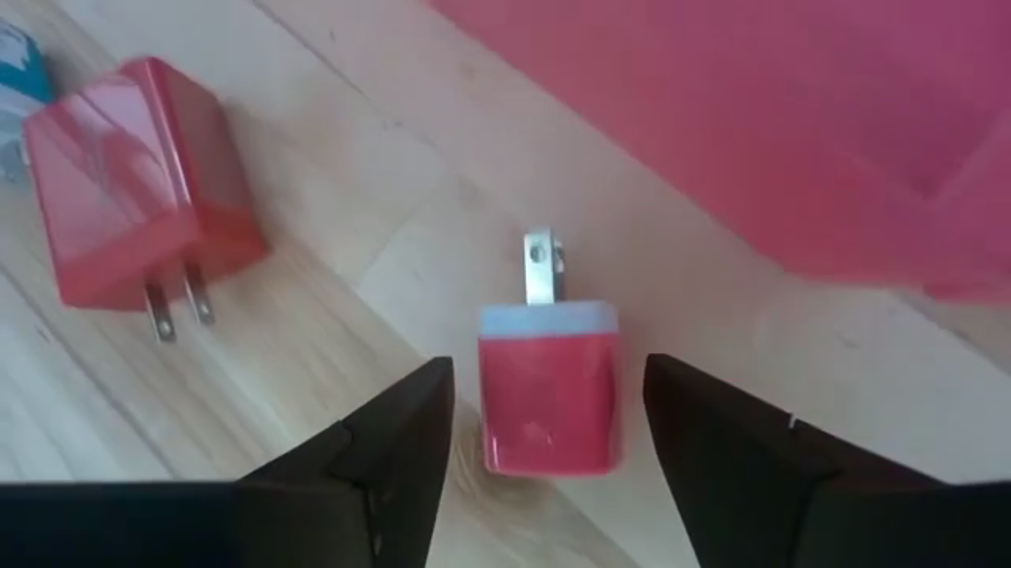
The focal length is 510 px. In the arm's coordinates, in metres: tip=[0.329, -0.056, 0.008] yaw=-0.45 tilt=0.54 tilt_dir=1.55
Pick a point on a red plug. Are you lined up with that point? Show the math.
Red plug: pixel (547, 392)
Going straight down, the gripper lands at: (556, 378)
Offset right in the picture: about 0.000 m
Offset up in the picture: about -0.002 m
Picture right, in the arm's axes = (cos(yaw), sin(yaw)) = (cos(-0.45), sin(-0.45)) = (0.900, -0.435)
Picture up, in the arm's axes = (-sin(yaw), cos(yaw)) = (0.435, 0.900)
Move = offset right * picture right + offset up * picture up = 0.000 * (0.900, -0.435) + (-0.002) * (0.435, 0.900) = (-0.001, -0.002) m
Goal = tip + move = (0.329, -0.056) + (-0.001, -0.002) = (0.328, -0.058) m
Distance to move = sqrt((-0.001)^2 + (-0.002)^2) = 0.002 m
Lined up (within 0.02 m)? 0.002 < 0.02, so yes
